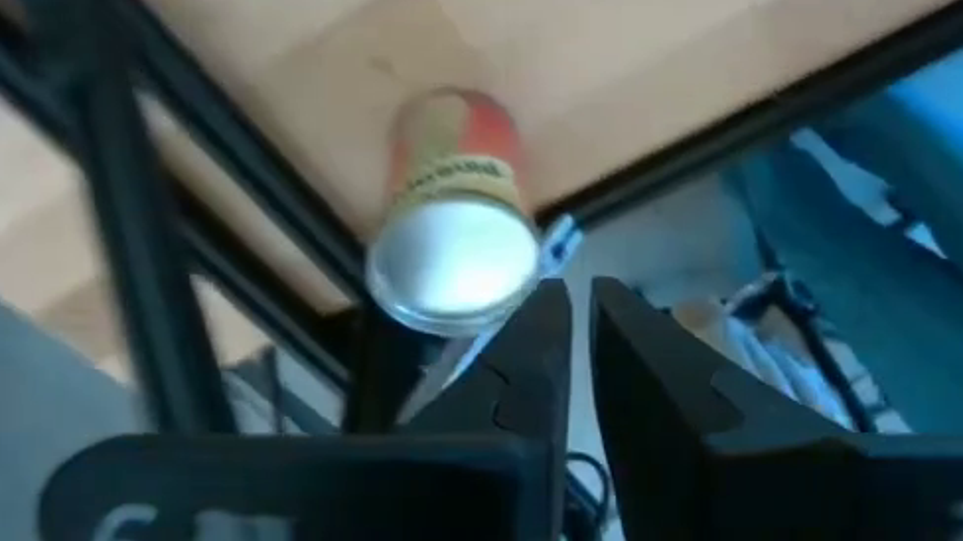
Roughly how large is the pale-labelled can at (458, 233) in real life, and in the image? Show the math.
Actual span ≈ 11.6 cm
Endpoints: (438, 335), (486, 94)
Span in the image = √((486 - 438)² + (335 - 94)²) = 246 px
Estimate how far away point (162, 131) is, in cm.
31.7
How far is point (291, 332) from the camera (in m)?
0.376
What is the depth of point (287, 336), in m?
0.377
